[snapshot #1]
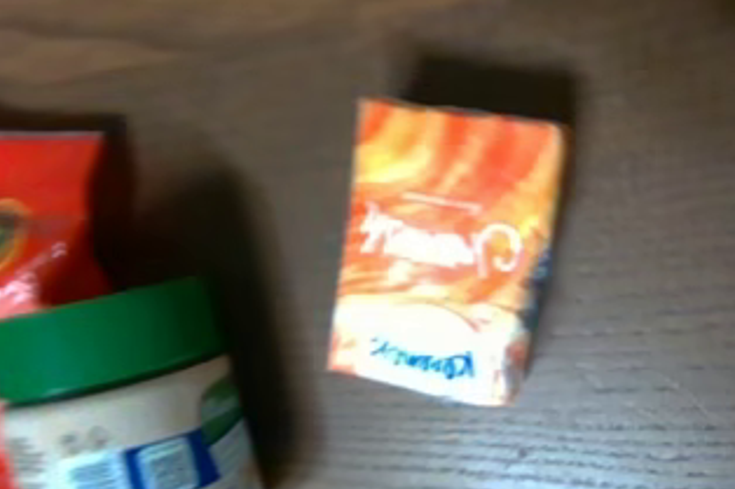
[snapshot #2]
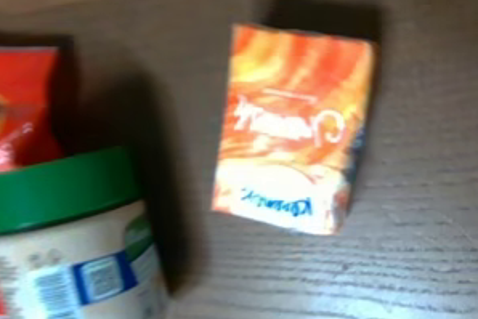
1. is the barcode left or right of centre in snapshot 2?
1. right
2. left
2. left
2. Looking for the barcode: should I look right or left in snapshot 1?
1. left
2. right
1. left
